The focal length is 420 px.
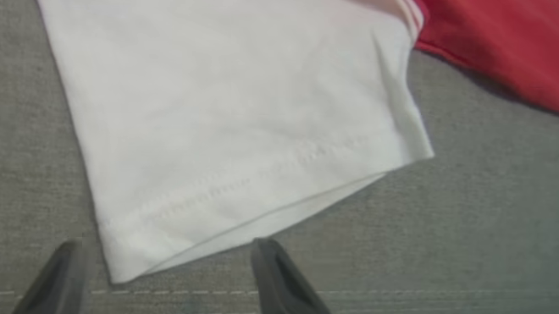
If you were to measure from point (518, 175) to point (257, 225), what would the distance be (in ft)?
0.498

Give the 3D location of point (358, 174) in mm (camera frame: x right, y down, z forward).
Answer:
(24, 6, 142)

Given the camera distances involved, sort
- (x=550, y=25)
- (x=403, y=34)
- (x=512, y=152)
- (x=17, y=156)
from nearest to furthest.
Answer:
(x=17, y=156), (x=403, y=34), (x=512, y=152), (x=550, y=25)

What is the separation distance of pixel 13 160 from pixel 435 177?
16.0 centimetres

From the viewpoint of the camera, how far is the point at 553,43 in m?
0.277

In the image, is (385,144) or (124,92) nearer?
(124,92)

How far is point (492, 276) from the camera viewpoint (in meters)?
0.203

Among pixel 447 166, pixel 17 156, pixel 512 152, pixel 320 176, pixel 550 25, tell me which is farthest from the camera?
pixel 550 25

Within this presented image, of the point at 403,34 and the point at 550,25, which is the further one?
the point at 550,25

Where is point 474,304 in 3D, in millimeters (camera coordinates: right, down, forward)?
(83, 64, 195)

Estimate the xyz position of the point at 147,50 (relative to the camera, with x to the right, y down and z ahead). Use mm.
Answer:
(-39, -32, 124)

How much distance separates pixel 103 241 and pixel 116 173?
1.9 centimetres

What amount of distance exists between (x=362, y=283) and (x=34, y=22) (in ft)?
0.455

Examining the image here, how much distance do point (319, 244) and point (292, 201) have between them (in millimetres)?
24

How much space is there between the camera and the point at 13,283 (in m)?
0.092

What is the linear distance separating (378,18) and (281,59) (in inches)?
1.70

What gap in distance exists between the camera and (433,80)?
0.206 meters

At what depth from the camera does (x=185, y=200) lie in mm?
119

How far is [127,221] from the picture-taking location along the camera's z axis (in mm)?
109

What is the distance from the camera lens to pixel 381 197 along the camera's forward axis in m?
0.169

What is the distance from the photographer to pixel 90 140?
0.108 metres

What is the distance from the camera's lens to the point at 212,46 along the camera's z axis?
13.6 centimetres

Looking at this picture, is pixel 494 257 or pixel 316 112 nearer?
pixel 316 112
